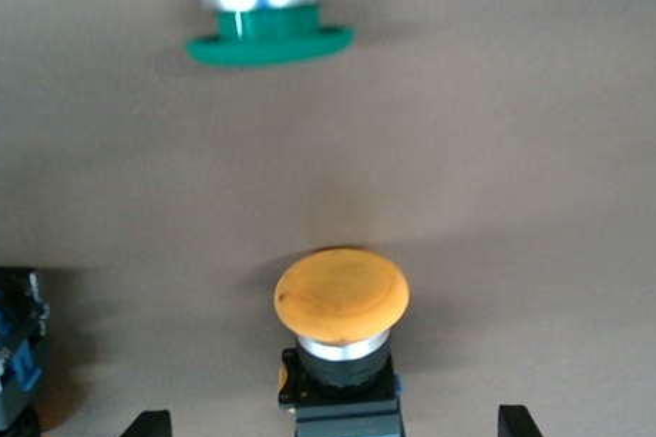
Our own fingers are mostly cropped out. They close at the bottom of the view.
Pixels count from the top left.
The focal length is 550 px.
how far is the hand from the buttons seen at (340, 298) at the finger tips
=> 38 mm
